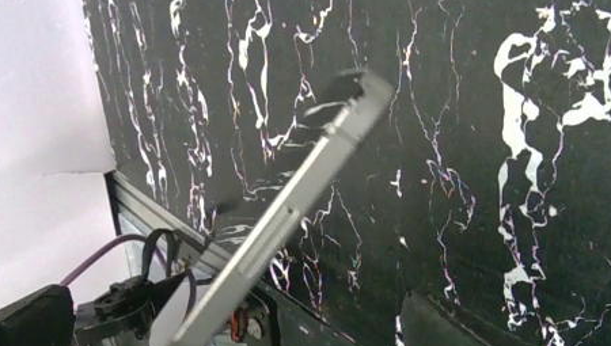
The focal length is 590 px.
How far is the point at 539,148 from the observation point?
0.822ft

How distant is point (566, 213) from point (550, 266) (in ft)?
0.088

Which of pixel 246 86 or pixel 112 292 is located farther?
pixel 112 292

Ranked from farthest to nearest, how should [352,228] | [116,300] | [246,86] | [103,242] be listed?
[103,242] > [116,300] > [246,86] > [352,228]

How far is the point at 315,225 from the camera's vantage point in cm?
40.5

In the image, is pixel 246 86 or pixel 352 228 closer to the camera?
pixel 352 228

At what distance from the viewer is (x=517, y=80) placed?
0.252m

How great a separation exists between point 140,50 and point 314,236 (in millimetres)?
284

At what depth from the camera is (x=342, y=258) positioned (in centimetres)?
38.8

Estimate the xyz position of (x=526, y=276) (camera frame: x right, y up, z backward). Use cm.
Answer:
(10.0, -4.8, -27.2)

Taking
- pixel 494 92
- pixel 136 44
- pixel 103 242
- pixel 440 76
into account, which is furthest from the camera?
pixel 103 242

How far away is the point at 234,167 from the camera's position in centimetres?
48.0

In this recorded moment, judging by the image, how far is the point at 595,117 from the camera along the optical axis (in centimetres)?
22.9

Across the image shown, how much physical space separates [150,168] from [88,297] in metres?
0.267

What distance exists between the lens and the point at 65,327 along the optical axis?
0.138m

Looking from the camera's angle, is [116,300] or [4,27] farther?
[4,27]

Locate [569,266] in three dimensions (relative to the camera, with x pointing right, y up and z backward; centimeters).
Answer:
(11.1, -4.0, -25.3)

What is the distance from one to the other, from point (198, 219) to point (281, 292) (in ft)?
0.455

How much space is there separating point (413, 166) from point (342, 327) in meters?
0.152

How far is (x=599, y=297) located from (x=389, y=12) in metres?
0.161

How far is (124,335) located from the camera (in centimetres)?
47.3

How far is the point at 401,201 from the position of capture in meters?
0.327

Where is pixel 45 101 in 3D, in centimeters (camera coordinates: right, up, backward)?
(-31.6, 8.7, -70.4)
